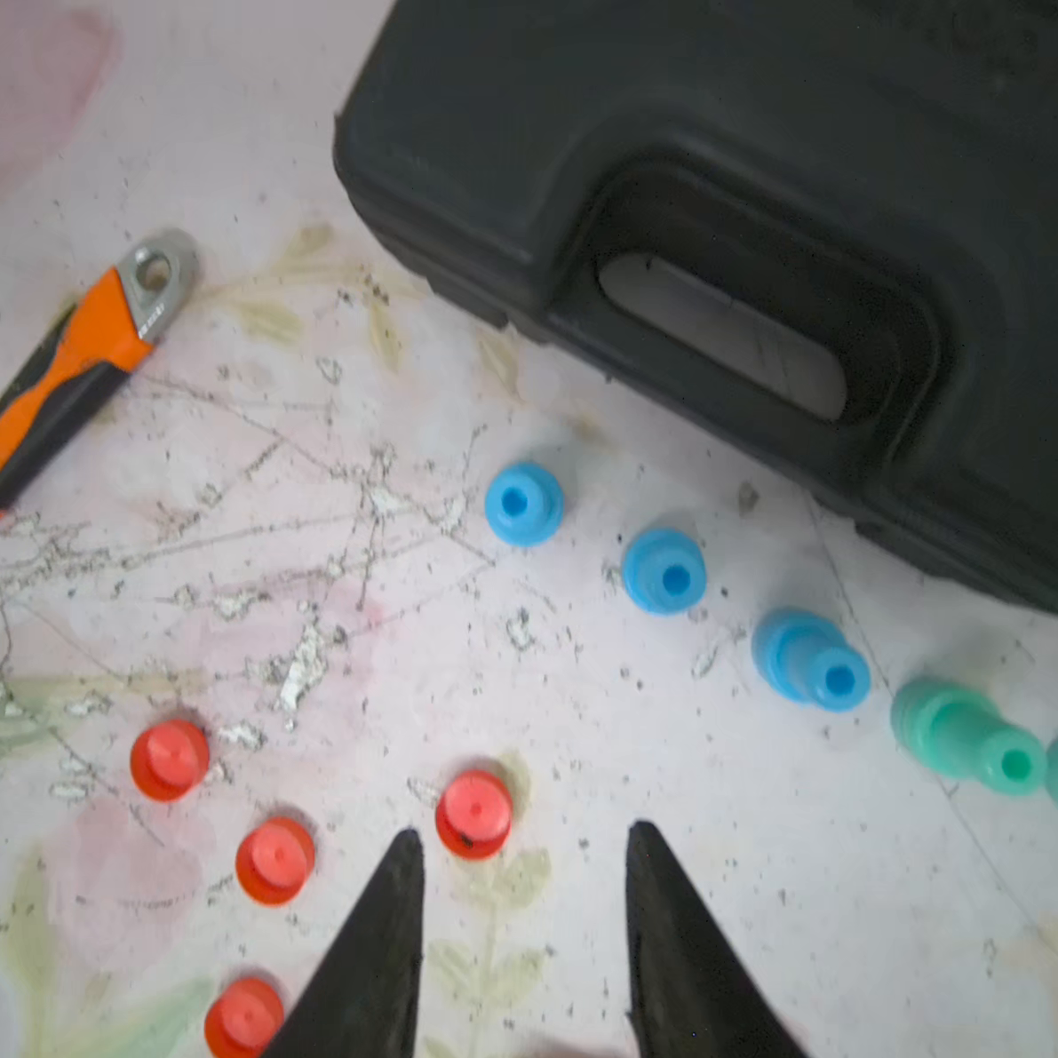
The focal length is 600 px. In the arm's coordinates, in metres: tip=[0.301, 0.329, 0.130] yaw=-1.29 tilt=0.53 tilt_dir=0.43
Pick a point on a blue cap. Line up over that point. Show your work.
Blue cap: pixel (664, 579)
Where the gripper would land: (549, 699)
Error right in the picture ~ 0.034 m
Error up in the picture ~ 0.040 m
Picture right, in the arm's axes = (cos(yaw), sin(yaw)) = (cos(-1.29), sin(-1.29)) = (0.277, -0.961)
Picture up, in the arm's axes = (-sin(yaw), cos(yaw)) = (0.961, 0.277)
Move = error right * picture right + error up * picture up = 0.034 * (0.277, -0.961) + 0.040 * (0.961, 0.277) = (0.048, -0.022) m
Goal = tip + move = (0.301, 0.329) + (0.048, -0.022) = (0.349, 0.307) m
Length of the move = sqrt(0.048**2 + (-0.022)**2) = 0.053 m
Lined up before the move (within 0.02 m)? 0.053 >= 0.02, so no
